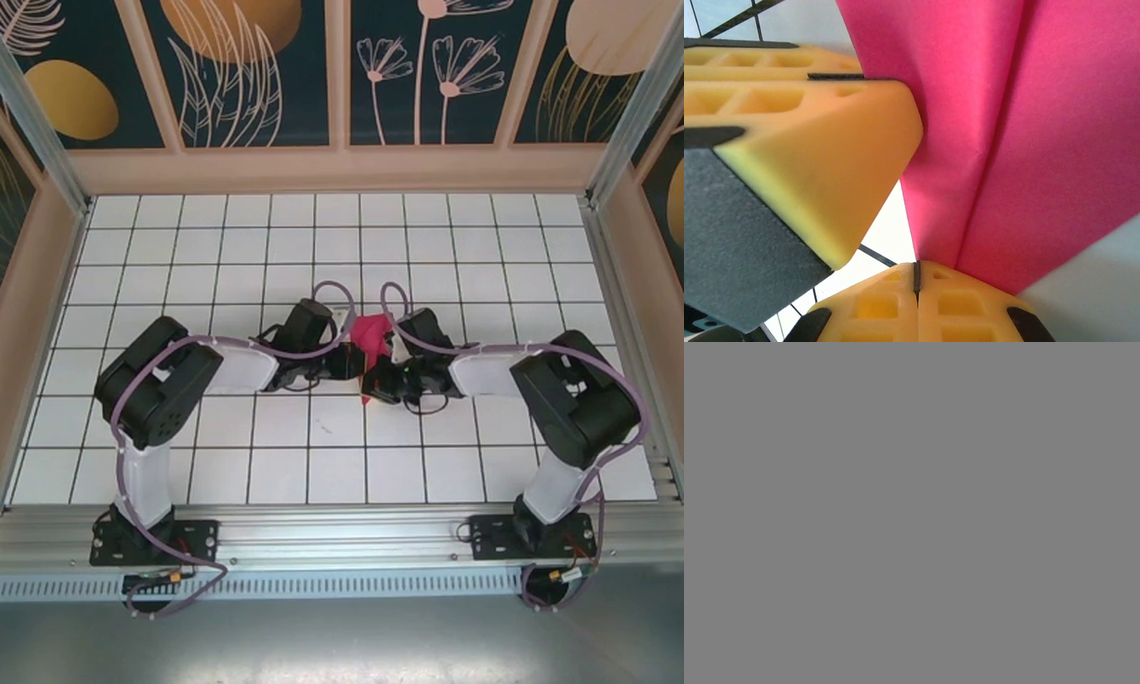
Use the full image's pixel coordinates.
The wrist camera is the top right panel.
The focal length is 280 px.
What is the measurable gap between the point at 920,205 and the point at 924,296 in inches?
0.97

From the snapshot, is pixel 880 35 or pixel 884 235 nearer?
pixel 880 35

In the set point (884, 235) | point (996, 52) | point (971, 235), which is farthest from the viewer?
point (884, 235)

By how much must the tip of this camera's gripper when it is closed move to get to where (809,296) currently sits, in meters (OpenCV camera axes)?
(-0.071, 0.048, 0.095)

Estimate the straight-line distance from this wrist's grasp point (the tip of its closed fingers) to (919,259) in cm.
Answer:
0.6

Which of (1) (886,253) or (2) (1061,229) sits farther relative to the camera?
(1) (886,253)

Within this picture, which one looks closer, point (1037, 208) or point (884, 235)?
point (1037, 208)

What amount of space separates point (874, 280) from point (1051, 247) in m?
0.046

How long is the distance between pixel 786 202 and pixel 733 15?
0.149 metres

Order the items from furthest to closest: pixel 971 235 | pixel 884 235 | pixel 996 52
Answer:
pixel 884 235, pixel 971 235, pixel 996 52

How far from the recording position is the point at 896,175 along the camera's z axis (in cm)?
6.5

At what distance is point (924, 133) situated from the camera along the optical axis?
2.74 inches

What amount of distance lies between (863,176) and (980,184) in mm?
29

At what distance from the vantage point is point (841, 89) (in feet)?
0.189

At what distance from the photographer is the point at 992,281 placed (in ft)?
0.252

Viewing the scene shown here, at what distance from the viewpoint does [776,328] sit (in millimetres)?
293

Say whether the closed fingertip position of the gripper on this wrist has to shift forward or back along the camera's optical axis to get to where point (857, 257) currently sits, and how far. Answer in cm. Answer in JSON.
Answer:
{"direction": "forward", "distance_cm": 3.2}

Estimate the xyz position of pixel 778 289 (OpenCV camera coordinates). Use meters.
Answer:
(-0.029, 0.025, 0.060)

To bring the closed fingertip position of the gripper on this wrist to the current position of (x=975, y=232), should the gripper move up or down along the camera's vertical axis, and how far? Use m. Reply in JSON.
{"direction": "up", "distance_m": 0.019}

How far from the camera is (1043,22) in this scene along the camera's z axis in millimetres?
48

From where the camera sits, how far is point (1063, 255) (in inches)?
2.38

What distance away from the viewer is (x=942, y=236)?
0.082 meters

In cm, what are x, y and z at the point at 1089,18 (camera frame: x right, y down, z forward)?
(2.8, -2.5, 4.4)

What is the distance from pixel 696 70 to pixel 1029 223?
8.1cm

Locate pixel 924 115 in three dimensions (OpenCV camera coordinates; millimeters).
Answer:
(3, -14, 67)

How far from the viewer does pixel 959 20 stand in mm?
52
